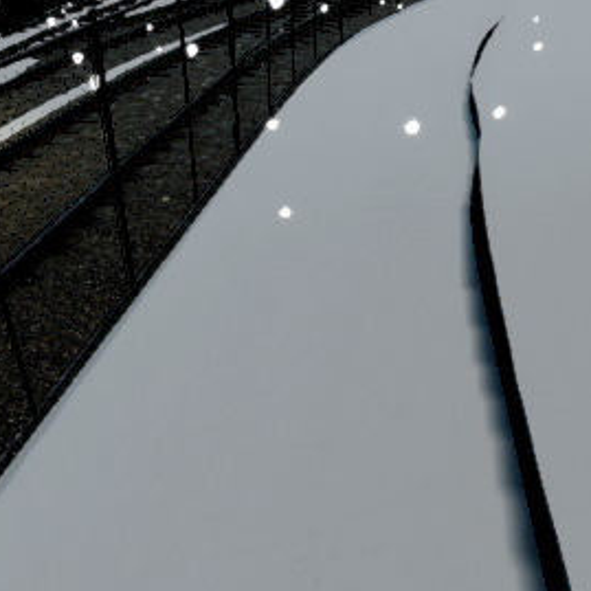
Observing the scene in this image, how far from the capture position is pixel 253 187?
887cm

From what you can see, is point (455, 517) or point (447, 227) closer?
point (455, 517)

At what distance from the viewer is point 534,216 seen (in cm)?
709

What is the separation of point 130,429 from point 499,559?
230 cm

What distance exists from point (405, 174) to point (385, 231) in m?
1.11

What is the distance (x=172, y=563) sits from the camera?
11.3 feet

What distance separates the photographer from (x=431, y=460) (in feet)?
15.5

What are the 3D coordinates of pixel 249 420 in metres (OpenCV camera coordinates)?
(-0.31, 0.84, 4.68)

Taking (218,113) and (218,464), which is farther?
(218,113)

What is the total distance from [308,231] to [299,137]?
3400 millimetres

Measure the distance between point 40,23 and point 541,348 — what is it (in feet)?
84.9

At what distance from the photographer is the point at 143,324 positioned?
5.82 meters

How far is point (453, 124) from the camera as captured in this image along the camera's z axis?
11416mm

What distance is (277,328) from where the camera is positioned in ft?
19.1

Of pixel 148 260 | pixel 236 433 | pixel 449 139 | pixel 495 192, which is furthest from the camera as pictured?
pixel 449 139

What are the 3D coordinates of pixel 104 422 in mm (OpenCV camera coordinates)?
(-1267, 836, 4504)

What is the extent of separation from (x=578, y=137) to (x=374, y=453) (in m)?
5.73

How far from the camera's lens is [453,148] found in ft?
34.0

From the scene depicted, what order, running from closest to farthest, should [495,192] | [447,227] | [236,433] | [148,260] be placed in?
1. [236,433]
2. [148,260]
3. [495,192]
4. [447,227]

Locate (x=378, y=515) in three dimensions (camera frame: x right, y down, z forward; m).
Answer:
(0.50, 1.32, 4.22)

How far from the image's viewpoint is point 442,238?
26.4 ft

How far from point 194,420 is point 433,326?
256 cm

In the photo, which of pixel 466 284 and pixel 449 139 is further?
pixel 449 139
